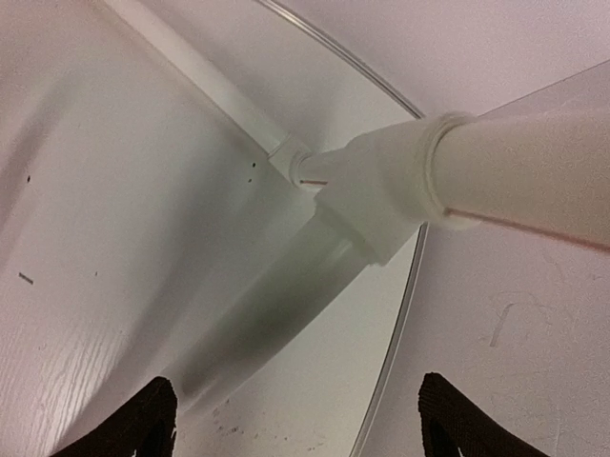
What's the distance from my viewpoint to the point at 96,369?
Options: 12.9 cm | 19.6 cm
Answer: 19.6 cm
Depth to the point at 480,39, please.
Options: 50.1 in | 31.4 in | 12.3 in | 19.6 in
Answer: 12.3 in
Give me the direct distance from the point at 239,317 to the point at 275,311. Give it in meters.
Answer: 0.013 m
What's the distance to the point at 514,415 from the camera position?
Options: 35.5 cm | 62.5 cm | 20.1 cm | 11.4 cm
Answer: 20.1 cm
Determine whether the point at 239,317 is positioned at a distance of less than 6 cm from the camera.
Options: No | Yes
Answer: No
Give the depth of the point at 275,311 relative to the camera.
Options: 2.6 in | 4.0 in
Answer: 4.0 in
